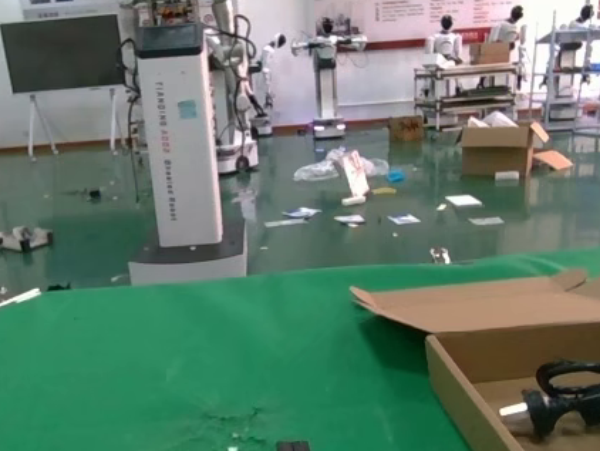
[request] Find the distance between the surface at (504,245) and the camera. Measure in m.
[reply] The range from the camera to the surface at (504,245) is 3.1 m.
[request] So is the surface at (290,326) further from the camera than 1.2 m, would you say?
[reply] No
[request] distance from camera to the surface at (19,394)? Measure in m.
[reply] The depth at the surface at (19,394) is 0.5 m.
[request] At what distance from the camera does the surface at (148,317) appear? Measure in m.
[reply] The distance from the camera to the surface at (148,317) is 0.7 m.
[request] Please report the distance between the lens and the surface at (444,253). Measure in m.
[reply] From where the picture was taken, the surface at (444,253) is about 3.0 m away.
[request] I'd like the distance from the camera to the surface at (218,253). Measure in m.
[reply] The z-distance from the camera to the surface at (218,253) is 2.5 m.
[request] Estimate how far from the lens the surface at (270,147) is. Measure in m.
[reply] The surface at (270,147) has a depth from the camera of 5.8 m.
